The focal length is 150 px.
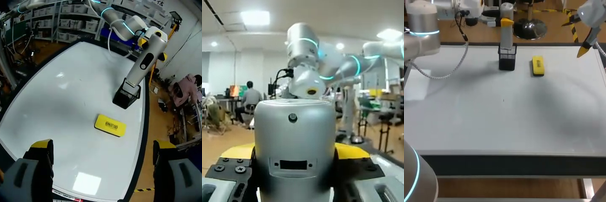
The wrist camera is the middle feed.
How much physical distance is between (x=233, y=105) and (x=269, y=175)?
15.683ft

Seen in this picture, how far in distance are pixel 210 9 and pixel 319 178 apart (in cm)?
318.8

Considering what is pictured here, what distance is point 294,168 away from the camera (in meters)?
0.076

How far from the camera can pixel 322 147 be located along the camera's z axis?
77mm

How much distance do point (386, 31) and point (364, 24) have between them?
85.4 centimetres

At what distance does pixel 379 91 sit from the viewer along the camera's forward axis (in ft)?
14.607

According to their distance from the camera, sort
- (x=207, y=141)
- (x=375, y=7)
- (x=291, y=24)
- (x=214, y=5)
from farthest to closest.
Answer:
(x=291, y=24) → (x=207, y=141) → (x=375, y=7) → (x=214, y=5)

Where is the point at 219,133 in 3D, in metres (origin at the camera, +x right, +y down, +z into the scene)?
(-1.992, 0.858, 3.138)

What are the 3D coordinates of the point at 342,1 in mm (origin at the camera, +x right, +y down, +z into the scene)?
(746, -1773, 2155)

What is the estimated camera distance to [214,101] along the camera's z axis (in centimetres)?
347.0

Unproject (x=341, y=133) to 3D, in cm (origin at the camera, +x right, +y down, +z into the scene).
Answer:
(63.2, 55.3, 235.8)

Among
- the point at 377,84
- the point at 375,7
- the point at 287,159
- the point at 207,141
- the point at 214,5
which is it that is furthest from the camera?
the point at 377,84

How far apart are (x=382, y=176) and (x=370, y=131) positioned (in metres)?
3.708

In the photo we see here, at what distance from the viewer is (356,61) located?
24.55 inches

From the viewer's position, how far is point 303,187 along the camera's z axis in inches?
2.96

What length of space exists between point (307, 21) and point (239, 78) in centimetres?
280.7

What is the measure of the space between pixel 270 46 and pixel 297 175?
491.1cm

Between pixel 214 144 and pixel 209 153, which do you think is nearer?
pixel 209 153

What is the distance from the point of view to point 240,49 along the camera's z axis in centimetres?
442.4

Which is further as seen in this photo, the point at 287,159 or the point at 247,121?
the point at 247,121

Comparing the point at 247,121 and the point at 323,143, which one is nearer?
the point at 323,143

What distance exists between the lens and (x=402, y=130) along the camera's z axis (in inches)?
119.95

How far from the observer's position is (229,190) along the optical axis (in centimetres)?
5.3
